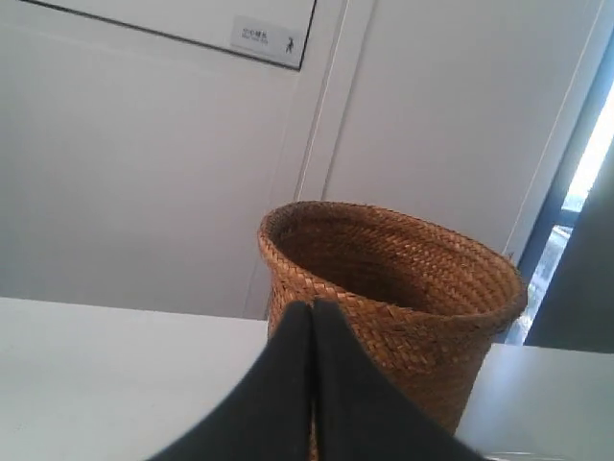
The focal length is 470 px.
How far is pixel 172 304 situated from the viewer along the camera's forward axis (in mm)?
1101

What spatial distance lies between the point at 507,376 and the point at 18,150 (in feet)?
3.198

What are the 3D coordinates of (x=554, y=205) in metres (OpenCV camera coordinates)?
(0.594, -0.010, 1.139)

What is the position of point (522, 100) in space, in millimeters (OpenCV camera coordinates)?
(465, -233, 1021)

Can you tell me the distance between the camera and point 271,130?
0.965 meters

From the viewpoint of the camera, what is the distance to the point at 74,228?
1002 millimetres

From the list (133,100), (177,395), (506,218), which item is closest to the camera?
(177,395)

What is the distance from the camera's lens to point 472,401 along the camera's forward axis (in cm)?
67.6

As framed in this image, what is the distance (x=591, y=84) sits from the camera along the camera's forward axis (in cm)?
102.8

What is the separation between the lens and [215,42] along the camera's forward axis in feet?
2.901

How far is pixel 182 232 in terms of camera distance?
103.2 centimetres

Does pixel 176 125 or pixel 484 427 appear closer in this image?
pixel 484 427

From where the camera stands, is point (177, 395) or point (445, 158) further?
point (445, 158)

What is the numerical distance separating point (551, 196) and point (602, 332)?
0.320 m

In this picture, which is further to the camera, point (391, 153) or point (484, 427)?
point (391, 153)

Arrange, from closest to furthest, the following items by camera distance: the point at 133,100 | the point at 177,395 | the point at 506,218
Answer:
the point at 177,395 → the point at 133,100 → the point at 506,218

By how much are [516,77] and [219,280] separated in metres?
0.783

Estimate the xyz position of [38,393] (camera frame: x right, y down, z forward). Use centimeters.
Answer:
(-27.2, 18.7, 48.6)

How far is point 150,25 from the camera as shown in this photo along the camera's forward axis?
2.822 ft

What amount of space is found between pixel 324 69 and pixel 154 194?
43.3 centimetres

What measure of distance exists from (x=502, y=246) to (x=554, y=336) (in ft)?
0.938

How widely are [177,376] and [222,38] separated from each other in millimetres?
604

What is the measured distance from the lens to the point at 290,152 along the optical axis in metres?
0.986
